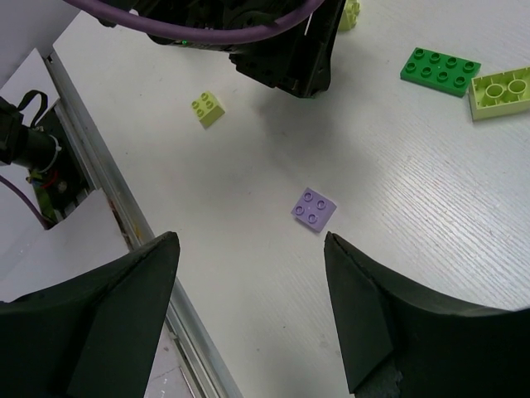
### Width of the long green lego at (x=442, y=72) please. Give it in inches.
1.3 in.

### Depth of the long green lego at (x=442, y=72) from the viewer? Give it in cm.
30.9 cm.

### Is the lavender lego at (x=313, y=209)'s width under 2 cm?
No.

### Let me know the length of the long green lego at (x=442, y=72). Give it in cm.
6.1 cm.

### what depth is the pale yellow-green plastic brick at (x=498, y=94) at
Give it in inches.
11.1 in.

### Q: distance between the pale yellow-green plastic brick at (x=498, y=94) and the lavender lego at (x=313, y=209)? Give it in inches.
7.5 in.

